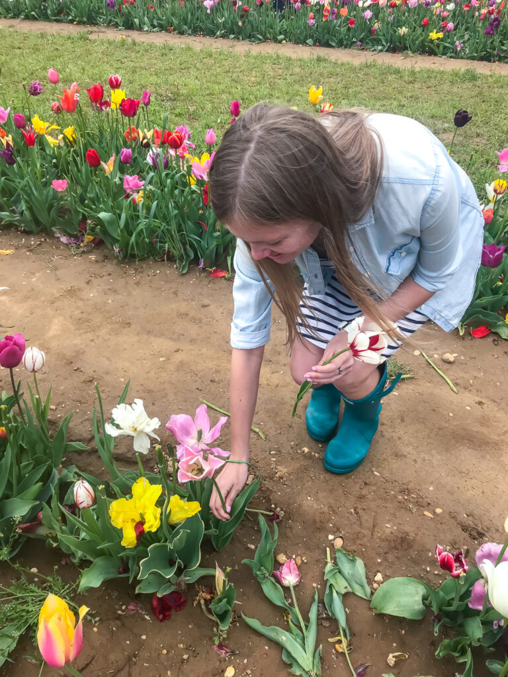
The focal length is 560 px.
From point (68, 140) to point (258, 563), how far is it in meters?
2.47

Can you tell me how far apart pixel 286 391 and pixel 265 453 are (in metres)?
0.34

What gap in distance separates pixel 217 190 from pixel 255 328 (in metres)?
0.45

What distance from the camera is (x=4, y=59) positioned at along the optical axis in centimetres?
586

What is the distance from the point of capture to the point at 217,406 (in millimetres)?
2092

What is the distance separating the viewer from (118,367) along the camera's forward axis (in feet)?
7.33

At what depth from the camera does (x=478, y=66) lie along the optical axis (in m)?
6.14

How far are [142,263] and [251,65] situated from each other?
410cm

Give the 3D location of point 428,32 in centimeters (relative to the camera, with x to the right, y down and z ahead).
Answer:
(200, -349, 645)

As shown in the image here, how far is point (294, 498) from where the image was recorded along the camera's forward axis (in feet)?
5.82

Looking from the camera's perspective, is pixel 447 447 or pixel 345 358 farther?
pixel 447 447

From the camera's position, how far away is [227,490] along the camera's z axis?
1493 mm

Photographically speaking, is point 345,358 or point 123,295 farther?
point 123,295

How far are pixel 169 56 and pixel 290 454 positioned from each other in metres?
5.79

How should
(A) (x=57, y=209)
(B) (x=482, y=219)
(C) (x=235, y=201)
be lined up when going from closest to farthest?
(C) (x=235, y=201)
(B) (x=482, y=219)
(A) (x=57, y=209)

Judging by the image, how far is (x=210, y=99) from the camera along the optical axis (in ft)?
16.5

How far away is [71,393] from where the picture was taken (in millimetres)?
2094

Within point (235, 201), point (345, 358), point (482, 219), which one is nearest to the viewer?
point (235, 201)

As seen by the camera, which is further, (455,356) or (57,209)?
(57,209)

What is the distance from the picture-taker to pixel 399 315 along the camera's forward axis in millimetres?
1578

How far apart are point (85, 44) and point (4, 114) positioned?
4.36 m

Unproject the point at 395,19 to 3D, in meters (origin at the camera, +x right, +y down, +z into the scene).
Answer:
(1.70, -3.82, 6.75)

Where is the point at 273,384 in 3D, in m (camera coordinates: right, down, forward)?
(0.08, 0.18, 2.23)
